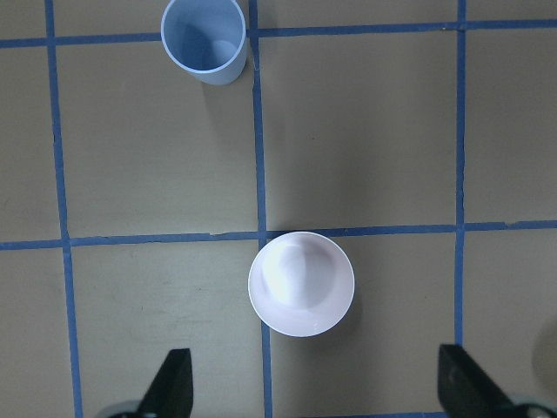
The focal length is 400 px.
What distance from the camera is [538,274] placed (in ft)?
1.617

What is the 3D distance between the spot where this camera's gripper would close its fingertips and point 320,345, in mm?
360

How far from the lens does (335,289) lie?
47.9cm

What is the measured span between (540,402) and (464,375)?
0.506m

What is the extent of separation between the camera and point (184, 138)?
481mm

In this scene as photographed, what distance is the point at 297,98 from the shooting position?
1.566 feet

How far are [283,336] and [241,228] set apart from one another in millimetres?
144

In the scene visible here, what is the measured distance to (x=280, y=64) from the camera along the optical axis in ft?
1.556

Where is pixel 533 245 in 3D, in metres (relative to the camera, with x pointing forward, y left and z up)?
(0.490, -0.308, -0.042)

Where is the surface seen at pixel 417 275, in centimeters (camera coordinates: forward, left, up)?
(49.4, -16.7, -7.9)

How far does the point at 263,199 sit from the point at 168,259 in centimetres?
13.7

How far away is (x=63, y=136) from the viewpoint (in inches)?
18.96

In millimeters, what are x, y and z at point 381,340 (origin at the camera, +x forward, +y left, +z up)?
(500, -125, -160)

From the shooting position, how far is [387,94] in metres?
0.477

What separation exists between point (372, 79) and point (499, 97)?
15.3 cm

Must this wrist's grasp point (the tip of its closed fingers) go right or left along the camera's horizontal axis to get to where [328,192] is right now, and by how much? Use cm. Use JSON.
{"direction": "right", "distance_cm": 4.5}

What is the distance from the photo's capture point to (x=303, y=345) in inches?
19.75

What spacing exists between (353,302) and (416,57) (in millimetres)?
302

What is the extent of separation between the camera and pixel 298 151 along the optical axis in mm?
482

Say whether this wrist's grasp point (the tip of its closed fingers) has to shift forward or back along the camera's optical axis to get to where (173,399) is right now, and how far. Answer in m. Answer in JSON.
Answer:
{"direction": "back", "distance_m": 0.038}

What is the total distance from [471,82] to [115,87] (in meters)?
0.420

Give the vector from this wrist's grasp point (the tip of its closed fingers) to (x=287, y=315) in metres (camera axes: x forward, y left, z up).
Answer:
(0.321, 0.004, -0.068)
